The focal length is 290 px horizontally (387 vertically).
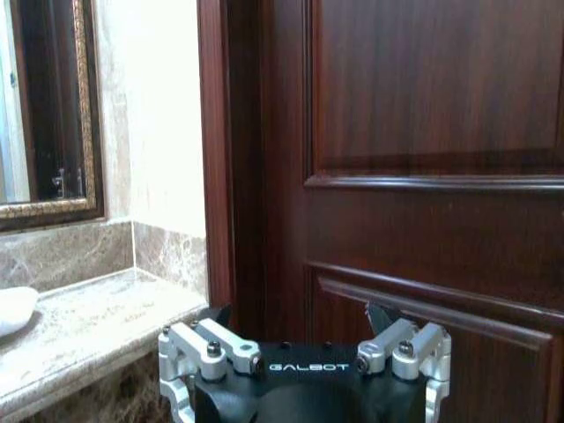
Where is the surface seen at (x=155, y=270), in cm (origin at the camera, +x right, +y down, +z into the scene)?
(-37.3, 11.8, 82.4)

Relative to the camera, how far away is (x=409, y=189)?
499 mm

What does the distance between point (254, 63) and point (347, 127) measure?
0.837ft

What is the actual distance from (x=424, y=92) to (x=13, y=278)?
3.091ft

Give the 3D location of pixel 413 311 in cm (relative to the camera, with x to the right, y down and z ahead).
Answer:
(23.4, 12.9, 51.0)

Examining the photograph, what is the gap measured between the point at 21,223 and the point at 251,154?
0.568m

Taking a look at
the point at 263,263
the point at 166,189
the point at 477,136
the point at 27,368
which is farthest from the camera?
the point at 166,189

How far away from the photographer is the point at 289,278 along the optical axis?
0.675m

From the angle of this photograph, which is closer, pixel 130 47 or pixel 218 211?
pixel 218 211

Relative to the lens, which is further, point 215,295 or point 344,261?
point 215,295

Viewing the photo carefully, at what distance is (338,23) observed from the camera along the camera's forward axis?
1.805 ft

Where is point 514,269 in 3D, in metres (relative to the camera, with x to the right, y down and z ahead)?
(0.342, 0.060, 0.418)

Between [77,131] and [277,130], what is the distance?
1.813ft

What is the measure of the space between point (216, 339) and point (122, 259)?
86.3 centimetres

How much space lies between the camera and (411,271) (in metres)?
0.509

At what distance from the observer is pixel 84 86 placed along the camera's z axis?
0.764 metres

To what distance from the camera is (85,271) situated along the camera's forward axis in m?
0.793

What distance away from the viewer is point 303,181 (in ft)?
2.065

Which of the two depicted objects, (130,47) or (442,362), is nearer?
(442,362)

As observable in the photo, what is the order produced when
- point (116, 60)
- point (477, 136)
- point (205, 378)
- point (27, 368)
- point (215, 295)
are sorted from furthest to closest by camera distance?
point (116, 60) → point (215, 295) → point (27, 368) → point (477, 136) → point (205, 378)

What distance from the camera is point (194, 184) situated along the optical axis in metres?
0.709

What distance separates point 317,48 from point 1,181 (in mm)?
768

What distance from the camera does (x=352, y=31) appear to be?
53.6 centimetres
